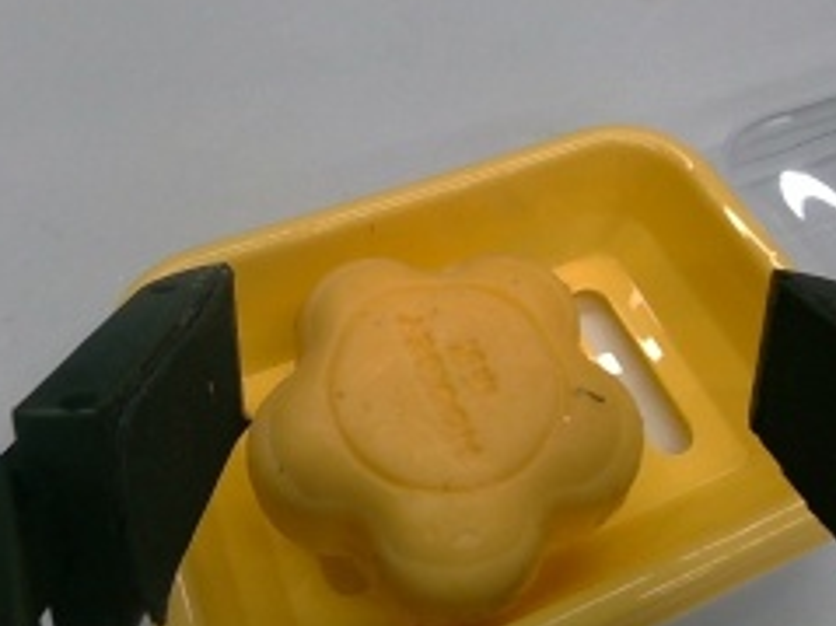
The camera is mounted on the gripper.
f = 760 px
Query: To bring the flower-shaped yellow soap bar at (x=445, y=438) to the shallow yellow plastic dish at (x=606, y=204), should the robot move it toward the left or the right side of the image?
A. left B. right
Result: B
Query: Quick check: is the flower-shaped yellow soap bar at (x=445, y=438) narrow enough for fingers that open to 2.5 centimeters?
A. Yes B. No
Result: B
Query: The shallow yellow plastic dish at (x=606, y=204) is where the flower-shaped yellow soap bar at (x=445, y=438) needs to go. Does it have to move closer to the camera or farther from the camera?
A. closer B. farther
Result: B
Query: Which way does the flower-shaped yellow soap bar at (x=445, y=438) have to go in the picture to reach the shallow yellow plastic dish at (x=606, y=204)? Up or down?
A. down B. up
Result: B
